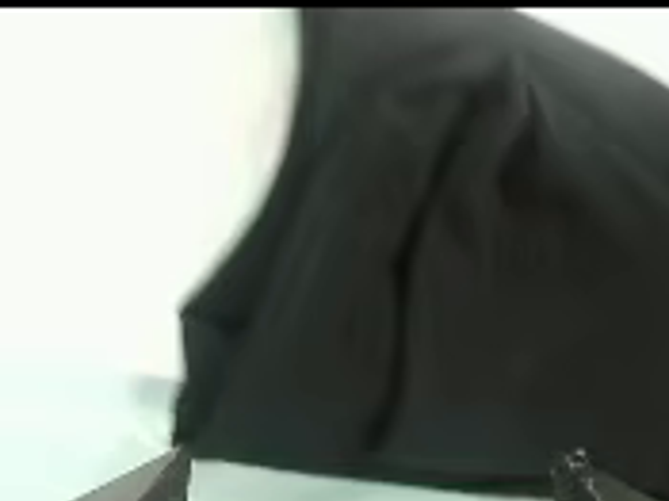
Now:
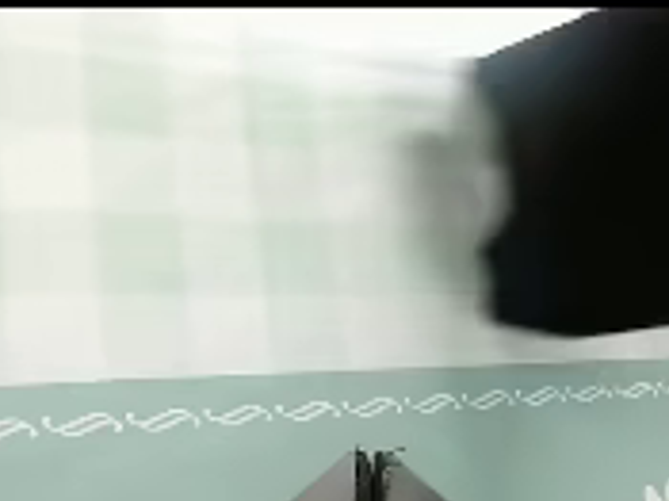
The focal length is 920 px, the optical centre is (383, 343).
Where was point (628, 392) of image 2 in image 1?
out of view
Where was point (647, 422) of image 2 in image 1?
out of view
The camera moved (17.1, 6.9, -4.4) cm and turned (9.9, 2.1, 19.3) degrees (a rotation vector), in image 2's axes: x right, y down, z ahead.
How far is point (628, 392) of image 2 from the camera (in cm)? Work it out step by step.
In image 1: out of view, so can't triangulate
Depth ≈ 52.5 cm
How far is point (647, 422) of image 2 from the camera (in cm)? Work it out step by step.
In image 1: out of view, so can't triangulate
Depth ≈ 52.6 cm
